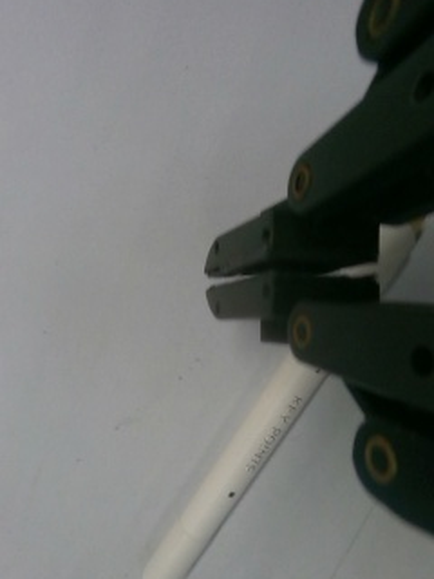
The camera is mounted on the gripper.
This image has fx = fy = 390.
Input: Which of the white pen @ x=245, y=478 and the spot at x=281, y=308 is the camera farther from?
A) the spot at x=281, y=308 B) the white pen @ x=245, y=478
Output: B
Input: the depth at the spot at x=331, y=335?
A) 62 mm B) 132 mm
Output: A
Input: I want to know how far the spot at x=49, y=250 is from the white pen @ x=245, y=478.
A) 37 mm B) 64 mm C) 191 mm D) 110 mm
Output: D
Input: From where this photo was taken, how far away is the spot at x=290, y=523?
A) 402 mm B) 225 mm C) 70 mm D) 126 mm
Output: D
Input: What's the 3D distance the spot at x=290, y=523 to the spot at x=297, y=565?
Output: 14 mm
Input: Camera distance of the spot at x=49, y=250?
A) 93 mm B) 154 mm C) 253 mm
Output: B
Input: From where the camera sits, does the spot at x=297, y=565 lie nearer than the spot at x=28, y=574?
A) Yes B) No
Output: A
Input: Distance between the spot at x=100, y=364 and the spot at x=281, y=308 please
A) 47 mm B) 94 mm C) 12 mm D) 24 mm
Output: B
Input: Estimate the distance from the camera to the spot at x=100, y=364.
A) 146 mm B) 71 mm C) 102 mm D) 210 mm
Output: A
